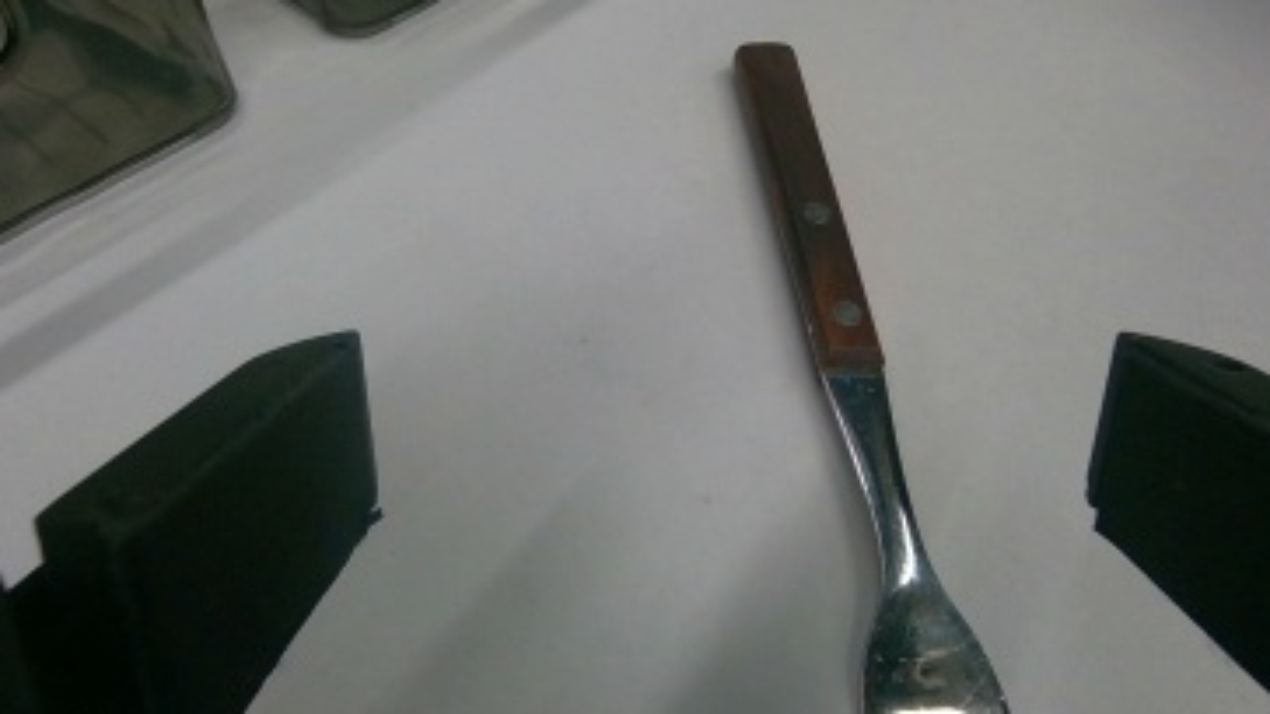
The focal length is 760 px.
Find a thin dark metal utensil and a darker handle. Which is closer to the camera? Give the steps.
Thin dark metal utensil: at (932, 687), depth ≈ 11.7 cm
Darker handle: at (799, 173), depth ≈ 17.1 cm
Compare the depths: 11.7 < 17.1
Answer: thin dark metal utensil
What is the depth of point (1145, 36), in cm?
24.4
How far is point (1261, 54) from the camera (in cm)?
24.7
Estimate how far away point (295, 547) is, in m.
0.073
